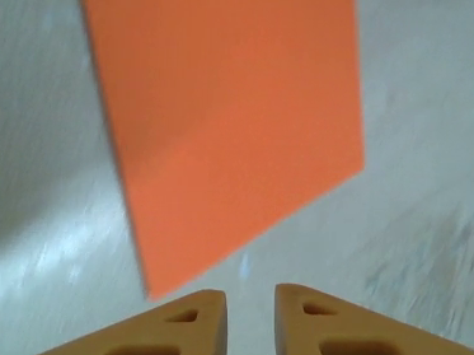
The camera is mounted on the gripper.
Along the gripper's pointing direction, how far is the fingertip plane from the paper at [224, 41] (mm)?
That'd be 63 mm.

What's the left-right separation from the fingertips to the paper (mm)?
6 mm left.

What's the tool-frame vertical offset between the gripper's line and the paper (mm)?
Offset is 33 mm up.

